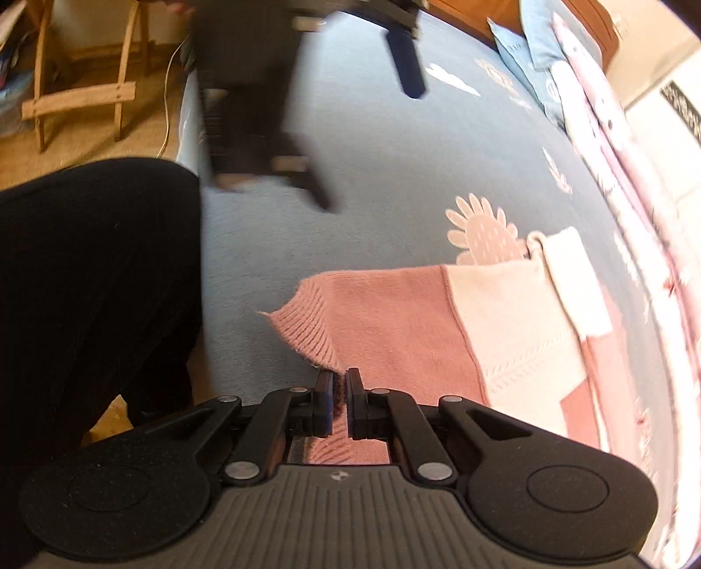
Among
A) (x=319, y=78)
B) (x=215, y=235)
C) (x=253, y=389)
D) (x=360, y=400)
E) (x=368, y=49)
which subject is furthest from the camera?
(x=368, y=49)

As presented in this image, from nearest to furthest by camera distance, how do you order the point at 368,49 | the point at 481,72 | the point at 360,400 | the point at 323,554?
the point at 323,554, the point at 360,400, the point at 368,49, the point at 481,72

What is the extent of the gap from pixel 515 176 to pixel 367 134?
0.908 feet

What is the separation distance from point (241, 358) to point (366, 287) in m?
0.10

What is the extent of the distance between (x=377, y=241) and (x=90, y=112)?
1431 mm

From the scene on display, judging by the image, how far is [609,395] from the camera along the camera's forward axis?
0.32 metres

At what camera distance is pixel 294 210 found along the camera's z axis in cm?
25.7

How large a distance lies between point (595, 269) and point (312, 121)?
0.55 m

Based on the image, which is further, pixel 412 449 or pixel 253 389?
pixel 253 389

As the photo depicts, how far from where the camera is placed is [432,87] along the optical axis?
466 mm

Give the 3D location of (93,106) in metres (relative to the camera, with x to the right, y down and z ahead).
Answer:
(-1.034, -0.821, 0.895)

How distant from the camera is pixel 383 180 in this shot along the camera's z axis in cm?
31.9

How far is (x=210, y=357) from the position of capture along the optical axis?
0.638 ft

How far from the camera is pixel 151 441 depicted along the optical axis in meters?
0.06

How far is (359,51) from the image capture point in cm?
43.1

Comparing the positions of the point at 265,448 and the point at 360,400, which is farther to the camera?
the point at 360,400

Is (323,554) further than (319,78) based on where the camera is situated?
No

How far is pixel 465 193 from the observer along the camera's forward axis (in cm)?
36.5

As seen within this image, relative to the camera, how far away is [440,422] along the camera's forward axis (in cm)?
8.7

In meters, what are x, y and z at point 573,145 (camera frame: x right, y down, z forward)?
(0.738, -0.490, 0.744)

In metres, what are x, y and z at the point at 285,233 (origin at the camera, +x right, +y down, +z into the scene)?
(-0.041, -0.052, 0.246)

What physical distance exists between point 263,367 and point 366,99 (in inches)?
14.28

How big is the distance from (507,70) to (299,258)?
112.9cm
